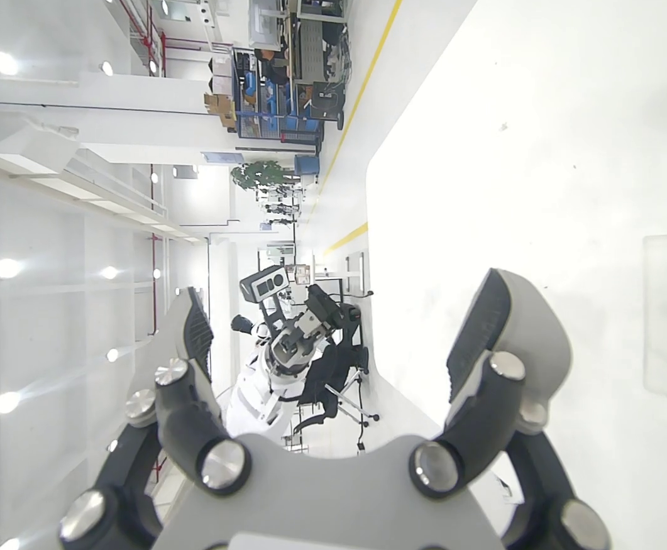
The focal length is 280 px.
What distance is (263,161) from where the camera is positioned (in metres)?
5.500

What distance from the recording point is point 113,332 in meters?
5.721

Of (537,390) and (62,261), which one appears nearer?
(537,390)

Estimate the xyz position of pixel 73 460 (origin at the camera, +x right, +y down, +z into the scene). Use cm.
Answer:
(-420.0, 298.6, 463.2)

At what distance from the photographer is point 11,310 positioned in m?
3.983

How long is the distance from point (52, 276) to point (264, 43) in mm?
4902

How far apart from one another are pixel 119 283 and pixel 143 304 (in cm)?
95.9

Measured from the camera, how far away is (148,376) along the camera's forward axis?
0.087 metres

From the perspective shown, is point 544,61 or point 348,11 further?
point 348,11

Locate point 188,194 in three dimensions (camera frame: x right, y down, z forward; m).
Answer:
(-3.805, -2.121, 7.273)

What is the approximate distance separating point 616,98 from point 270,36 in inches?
178.84

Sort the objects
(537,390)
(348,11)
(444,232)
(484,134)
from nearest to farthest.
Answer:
(537,390)
(484,134)
(444,232)
(348,11)

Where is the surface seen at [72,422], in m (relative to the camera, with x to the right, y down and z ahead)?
(-4.295, 2.426, 4.712)

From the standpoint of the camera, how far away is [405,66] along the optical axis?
1.946 m

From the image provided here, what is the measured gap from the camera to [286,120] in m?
4.680

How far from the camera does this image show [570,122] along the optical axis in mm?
238

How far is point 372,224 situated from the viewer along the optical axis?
778 millimetres

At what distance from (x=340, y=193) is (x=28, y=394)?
5.341 metres

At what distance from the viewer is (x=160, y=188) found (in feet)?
23.283

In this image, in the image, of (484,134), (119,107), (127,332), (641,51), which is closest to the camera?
(641,51)

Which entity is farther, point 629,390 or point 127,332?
point 127,332

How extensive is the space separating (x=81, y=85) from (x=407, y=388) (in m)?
6.390

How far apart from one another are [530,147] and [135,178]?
7793 mm
